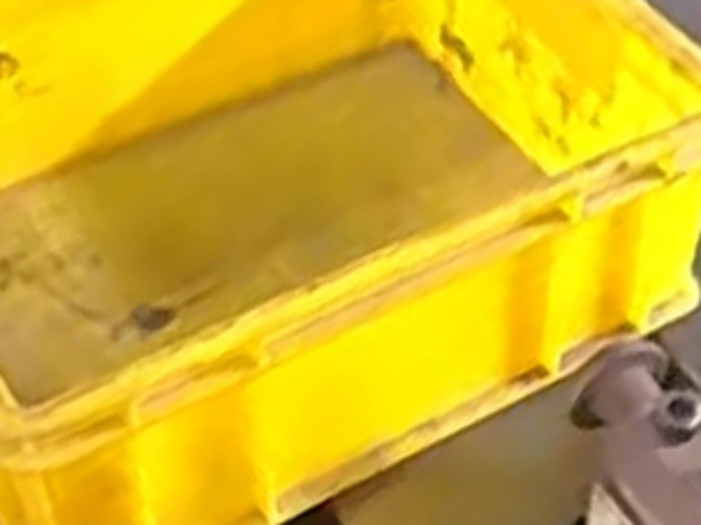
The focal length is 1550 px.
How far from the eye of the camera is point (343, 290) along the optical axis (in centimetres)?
59.0

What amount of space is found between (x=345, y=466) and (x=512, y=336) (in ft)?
0.298

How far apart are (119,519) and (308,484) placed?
94mm

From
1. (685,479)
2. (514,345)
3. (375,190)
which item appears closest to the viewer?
(685,479)

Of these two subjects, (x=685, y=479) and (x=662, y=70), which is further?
(x=662, y=70)

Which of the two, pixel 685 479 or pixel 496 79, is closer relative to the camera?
pixel 685 479

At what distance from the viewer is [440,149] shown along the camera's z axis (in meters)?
0.830

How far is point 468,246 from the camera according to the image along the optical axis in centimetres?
61.7

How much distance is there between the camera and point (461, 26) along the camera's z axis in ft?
2.774

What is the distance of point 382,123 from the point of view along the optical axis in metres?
0.846

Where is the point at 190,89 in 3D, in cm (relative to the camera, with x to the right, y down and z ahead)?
(-8.6, -9.4, 85.1)

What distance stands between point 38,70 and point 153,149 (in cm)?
8.0

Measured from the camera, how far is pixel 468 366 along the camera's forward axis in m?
0.678

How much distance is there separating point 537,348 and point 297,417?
0.126 metres

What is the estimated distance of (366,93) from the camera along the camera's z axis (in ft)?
2.843

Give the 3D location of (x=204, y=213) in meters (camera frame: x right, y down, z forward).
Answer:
(-0.073, -0.025, 0.796)

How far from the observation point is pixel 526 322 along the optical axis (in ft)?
2.222

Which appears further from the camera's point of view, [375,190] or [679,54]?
[375,190]

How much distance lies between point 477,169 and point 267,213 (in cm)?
11.6

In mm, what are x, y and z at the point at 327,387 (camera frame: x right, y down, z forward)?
(-9, 50, 625)

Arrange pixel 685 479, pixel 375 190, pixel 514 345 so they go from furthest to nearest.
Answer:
pixel 375 190 → pixel 514 345 → pixel 685 479

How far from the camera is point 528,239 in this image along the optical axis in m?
0.633

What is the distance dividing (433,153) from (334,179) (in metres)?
0.057
